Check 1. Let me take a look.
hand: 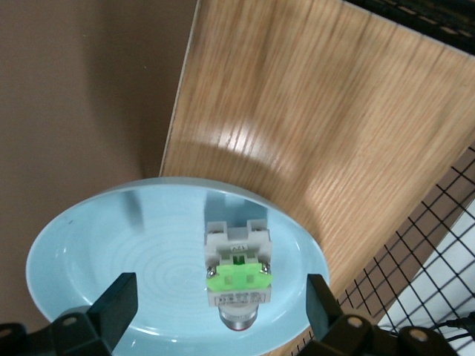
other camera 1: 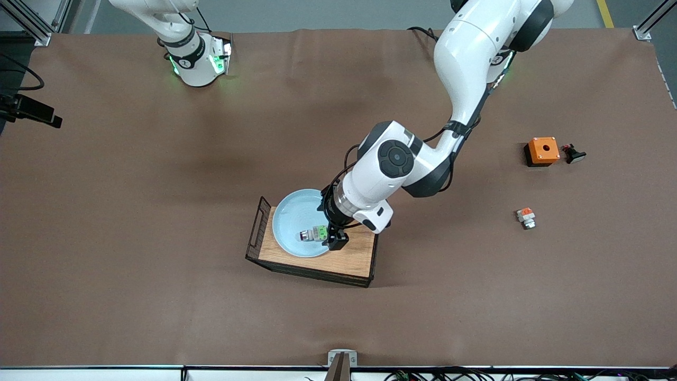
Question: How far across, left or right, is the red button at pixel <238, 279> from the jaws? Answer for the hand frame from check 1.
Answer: right by 1.0 cm

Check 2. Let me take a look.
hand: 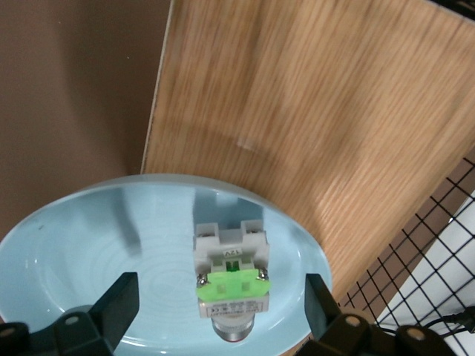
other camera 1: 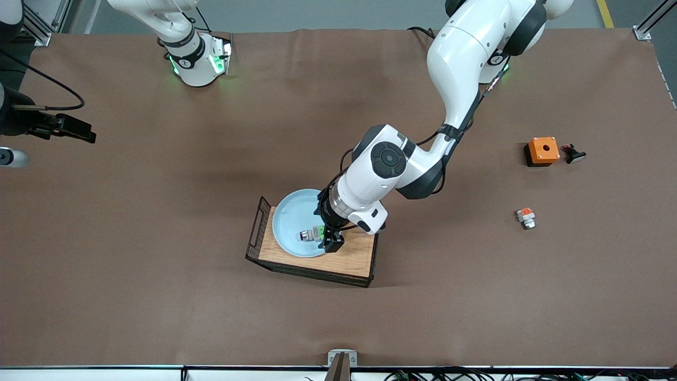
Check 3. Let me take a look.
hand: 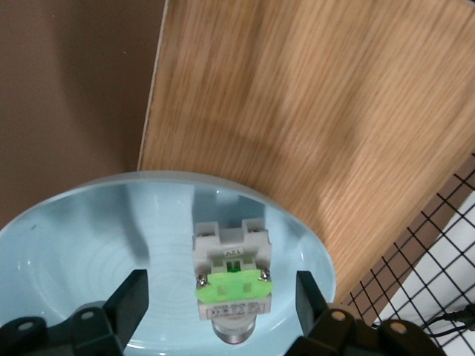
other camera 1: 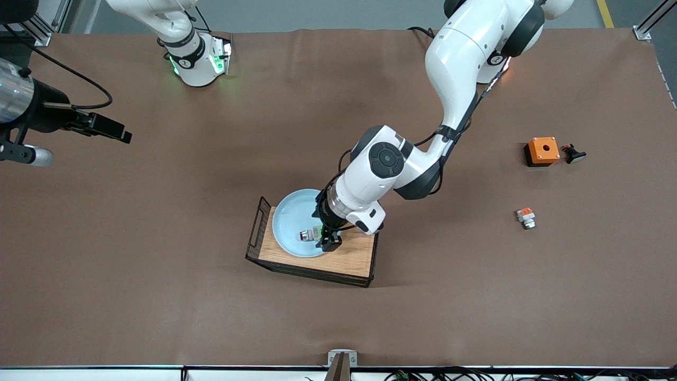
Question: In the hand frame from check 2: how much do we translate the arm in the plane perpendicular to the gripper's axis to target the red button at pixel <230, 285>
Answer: right by 0.6 cm; up by 1.4 cm

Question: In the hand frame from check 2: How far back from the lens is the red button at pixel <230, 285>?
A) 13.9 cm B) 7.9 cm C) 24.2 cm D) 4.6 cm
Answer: A

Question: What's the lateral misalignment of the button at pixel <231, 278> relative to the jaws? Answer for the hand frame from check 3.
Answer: right by 0.7 cm

